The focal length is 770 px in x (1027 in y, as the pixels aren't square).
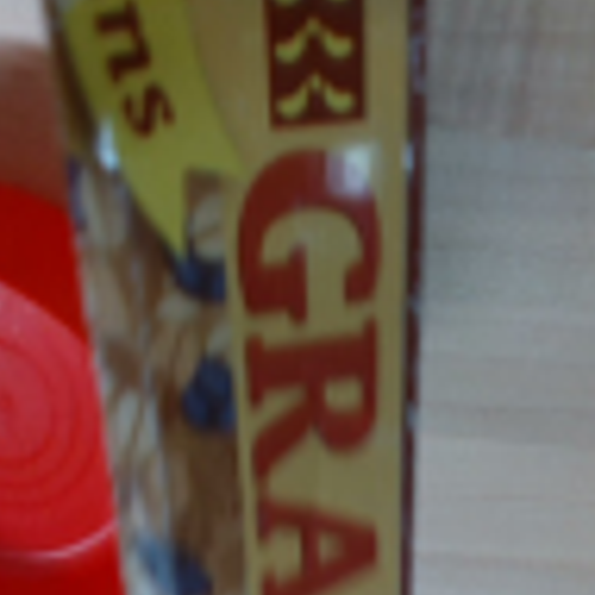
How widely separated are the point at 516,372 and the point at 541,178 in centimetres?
4.3

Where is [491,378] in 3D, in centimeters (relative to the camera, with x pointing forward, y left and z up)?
(21.0, -5.3, -1.7)

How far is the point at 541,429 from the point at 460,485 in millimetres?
26

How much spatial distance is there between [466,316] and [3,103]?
12.3cm

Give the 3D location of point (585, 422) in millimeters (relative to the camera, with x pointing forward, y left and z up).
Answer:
(214, -80, -26)

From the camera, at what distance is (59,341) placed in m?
0.210

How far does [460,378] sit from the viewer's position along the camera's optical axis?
0.211 metres

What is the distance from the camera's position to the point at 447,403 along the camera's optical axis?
0.701ft

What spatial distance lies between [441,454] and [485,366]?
2.5 centimetres

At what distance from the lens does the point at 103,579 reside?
0.761ft

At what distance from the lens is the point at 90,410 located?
218 millimetres

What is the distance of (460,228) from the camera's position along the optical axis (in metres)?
0.195

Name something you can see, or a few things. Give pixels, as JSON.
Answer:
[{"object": "packet", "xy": [284, 291]}]

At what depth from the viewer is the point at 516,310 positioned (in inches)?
7.97

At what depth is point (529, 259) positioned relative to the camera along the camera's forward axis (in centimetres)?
19.7
